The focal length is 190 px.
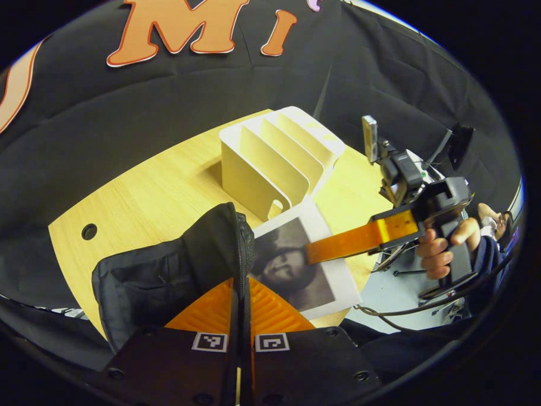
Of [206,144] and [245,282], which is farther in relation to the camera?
[206,144]

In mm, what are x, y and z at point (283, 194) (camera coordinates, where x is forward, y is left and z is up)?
(393, -26, 20)

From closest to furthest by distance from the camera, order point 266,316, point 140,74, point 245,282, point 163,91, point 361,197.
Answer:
point 266,316, point 245,282, point 140,74, point 163,91, point 361,197

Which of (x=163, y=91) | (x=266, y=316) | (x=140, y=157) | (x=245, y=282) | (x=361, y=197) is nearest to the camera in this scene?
(x=266, y=316)

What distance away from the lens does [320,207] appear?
58.7cm

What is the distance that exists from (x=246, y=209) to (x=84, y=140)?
50.0cm

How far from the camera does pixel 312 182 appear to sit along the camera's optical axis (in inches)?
21.38

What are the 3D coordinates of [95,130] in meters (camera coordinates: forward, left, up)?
(0.290, 0.421, 0.216)

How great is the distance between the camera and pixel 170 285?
0.312m

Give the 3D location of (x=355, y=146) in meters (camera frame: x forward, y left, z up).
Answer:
(1.269, -0.650, 0.468)

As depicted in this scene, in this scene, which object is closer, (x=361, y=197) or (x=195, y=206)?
(x=195, y=206)

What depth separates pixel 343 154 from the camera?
785 millimetres

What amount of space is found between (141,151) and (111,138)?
13.8 cm

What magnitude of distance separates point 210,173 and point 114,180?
12.96 inches

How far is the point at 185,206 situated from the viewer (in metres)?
0.477

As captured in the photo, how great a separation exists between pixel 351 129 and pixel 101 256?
1504mm

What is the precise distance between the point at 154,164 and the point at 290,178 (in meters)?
0.444

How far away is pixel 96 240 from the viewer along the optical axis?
33.4cm

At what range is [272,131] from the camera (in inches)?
20.38

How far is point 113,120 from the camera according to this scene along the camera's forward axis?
12.57 inches

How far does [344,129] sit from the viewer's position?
119.6 centimetres

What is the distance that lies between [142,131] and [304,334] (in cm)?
61.8

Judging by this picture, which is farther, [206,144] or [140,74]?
[206,144]
